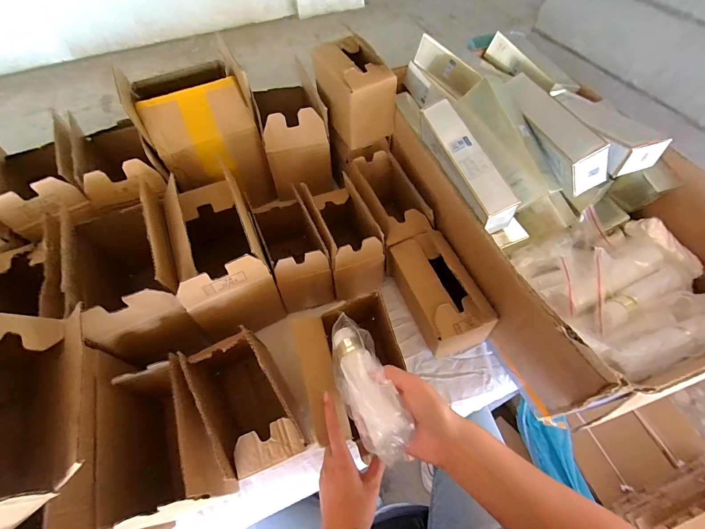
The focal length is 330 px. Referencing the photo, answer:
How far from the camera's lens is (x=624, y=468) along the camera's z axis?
0.671 m

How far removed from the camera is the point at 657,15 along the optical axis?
60.3cm

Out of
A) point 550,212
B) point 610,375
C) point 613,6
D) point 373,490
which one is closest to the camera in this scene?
point 610,375

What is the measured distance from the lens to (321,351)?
0.494m

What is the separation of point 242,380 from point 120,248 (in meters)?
0.355

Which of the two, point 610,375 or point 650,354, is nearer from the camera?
point 610,375

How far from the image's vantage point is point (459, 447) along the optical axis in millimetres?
321

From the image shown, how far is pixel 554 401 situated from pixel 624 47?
2.409 ft

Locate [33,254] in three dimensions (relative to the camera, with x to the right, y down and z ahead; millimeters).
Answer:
(-511, -16, 528)

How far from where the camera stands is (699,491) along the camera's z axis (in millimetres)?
574

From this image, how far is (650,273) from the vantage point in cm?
47.7

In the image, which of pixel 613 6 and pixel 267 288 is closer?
pixel 267 288

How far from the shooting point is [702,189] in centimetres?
49.6

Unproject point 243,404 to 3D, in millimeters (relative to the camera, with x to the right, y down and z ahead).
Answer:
(-179, 229, 539)

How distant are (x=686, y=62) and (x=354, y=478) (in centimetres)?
87.8

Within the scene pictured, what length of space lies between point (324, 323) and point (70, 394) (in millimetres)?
289

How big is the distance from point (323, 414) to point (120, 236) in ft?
1.709

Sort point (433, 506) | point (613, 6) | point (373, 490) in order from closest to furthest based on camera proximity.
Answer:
point (373, 490) → point (433, 506) → point (613, 6)

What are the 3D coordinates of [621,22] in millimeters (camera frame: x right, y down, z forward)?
(543, -487, 663)

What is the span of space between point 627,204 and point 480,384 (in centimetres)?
39.1

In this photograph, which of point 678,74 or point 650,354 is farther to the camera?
point 678,74

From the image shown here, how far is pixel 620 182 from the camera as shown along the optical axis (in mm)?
555

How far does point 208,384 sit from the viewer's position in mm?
512
